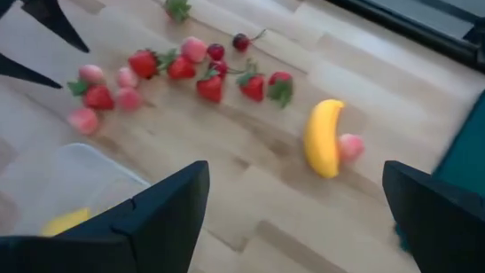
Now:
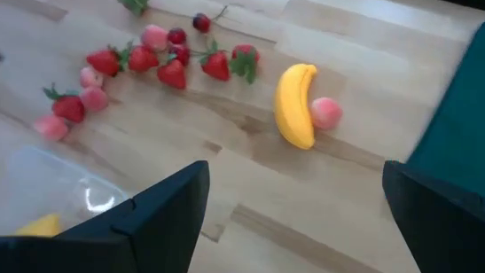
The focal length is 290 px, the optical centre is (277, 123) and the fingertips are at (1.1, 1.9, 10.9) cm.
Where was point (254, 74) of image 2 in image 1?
[288, 101]
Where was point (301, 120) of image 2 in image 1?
[330, 152]
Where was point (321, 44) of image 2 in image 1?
[348, 82]
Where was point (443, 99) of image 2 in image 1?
[450, 150]
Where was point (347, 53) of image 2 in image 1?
[371, 95]
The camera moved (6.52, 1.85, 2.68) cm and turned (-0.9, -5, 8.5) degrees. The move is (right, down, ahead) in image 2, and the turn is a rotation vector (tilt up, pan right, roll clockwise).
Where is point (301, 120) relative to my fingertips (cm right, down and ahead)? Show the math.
Same point in image 1: (330, 152)
Lens distortion: small
Corrected for the turn = (330, 152) rotated by (0.9, 5, -8.5) degrees = (360, 138)
Shift in x = 360 - 301 = 59 px
Pixels from centre = 360 - 277 = 83 px
Depth = (focal length * move right - pixels from centre * move ahead) / shift = (290 * 6.52 - 83 * 2.68) / 59 = (1890.8 - 222.44) / 59 = 1668.36 / 59 = 28.3 cm
Right of the camera = (x - centre x) * depth / focal length = (301 - 277) * 28.3 / 290 = 2.3 cm
Down from the camera = (y - centre y) * depth / focal length = (120 - 123) * 28.3 / 290 = -0.3 cm
Offset = (right, down, depth) - fingertips = (2.3, -0.3, 28.3) - (1.1, 1.9, 10.9) = (1.2, -2.2, 17.4) cm
Between the fingers? no
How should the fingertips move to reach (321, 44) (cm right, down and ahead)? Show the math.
Same point in image 1: (348, 82)
Lens distortion: small
Corrected for the turn = (348, 82) rotated by (0.9, 5, -8.5) degrees = (368, 64)
Shift in x = 368 - 321 = 47 px
Pixels from centre = 368 - 277 = 91 px
Depth = (focal length * move right - pixels from centre * move ahead) / shift = (290 * 6.52 - 91 * 2.68) / 47 = (1890.8 - 243.88) / 47 = 1646.92 / 47 = 35.0 cm
Right of the camera = (x - centre x) * depth / focal length = (321 - 277) * 35.0 / 290 = 5.3 cm
Down from the camera = (y - centre y) * depth / focal length = (44 - 123) * 35.0 / 290 = -9.5 cm
Offset = (right, down, depth) - fingertips = (5.3, -9.5, 35.0) - (1.1, 1.9, 10.9) = (4.2, -11.4, 24.1) cm
Between the fingers? no
